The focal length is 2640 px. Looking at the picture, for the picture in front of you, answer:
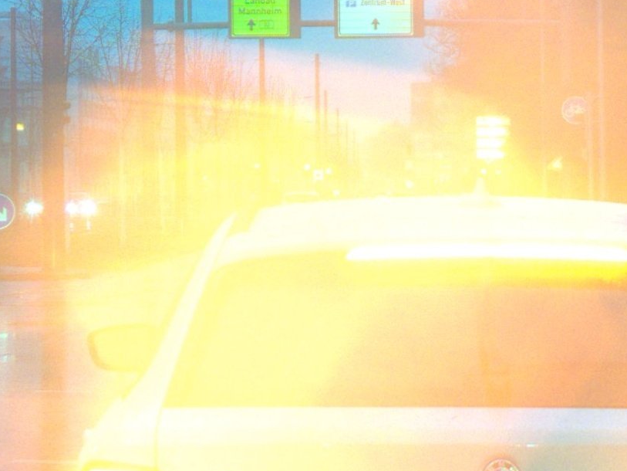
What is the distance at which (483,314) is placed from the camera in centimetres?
490

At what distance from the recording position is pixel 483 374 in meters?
4.89

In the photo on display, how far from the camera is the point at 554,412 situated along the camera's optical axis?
4920 millimetres

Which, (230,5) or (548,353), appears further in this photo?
(230,5)

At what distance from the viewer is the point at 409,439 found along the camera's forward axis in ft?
16.0

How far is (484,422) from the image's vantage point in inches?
192

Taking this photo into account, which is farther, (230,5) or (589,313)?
(230,5)

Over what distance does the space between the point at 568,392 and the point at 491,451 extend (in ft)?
0.59

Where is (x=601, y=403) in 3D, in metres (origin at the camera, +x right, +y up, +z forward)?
(0.53, -0.31, 4.87)

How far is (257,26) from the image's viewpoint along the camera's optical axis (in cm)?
6914

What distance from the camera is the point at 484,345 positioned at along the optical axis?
491cm

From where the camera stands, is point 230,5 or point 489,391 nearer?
point 489,391

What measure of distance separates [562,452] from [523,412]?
102mm

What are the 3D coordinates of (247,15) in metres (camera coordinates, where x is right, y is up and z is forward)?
(-1.72, 5.73, 69.30)

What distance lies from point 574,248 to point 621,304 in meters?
0.26

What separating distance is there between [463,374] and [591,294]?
28 cm

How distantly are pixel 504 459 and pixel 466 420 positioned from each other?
107 millimetres

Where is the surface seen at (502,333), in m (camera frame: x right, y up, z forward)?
(0.35, -0.18, 4.91)

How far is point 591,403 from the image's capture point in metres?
4.89

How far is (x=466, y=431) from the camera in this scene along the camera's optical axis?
4855 millimetres

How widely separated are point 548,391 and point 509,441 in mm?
117
